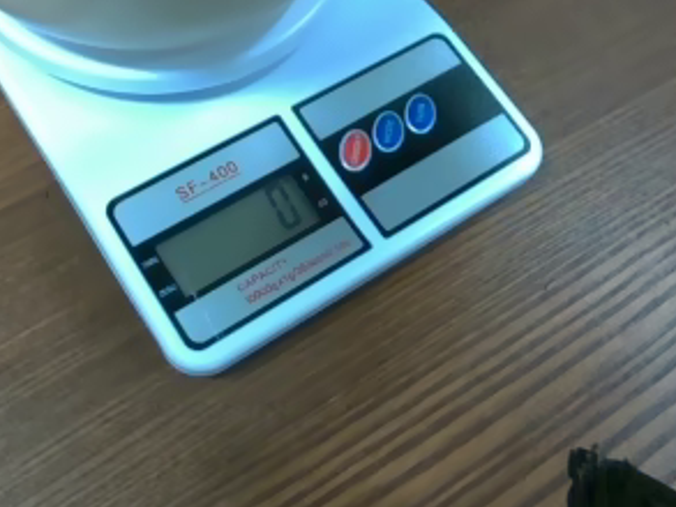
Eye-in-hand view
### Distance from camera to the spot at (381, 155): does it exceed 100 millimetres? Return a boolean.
True

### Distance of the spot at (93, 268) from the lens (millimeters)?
244 millimetres.

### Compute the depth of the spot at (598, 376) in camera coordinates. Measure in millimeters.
260 millimetres.

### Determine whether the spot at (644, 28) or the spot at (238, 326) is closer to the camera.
The spot at (238, 326).

